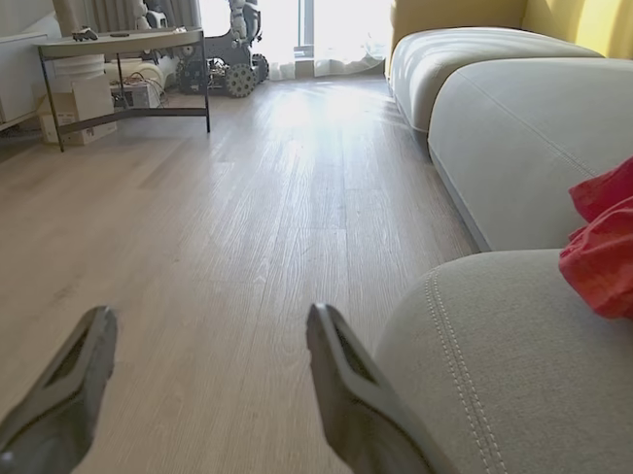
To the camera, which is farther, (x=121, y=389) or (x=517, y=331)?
(x=121, y=389)

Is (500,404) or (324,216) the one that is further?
(324,216)

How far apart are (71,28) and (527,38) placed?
85.65 inches

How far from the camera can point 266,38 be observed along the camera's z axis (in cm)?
380.3

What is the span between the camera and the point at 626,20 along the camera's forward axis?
5.659 ft

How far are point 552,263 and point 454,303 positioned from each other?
10.1 centimetres

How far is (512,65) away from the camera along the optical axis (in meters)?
1.43

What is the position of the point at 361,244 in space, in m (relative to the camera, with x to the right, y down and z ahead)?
(0.109, 0.020, 1.299)

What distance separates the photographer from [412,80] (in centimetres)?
198.4

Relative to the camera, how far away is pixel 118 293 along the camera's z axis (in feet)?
3.47

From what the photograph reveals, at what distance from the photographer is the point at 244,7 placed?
3.15 meters

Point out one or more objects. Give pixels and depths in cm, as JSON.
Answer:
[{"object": "small table", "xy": [122, 48], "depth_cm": 194.7}]

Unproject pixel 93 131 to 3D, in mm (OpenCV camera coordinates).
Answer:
(-1135, -548, 2318)

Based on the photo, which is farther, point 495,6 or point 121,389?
point 495,6

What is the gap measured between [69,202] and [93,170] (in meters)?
0.34

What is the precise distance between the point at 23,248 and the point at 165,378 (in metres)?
0.75

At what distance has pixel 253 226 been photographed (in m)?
1.40

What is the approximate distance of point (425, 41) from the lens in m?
2.23
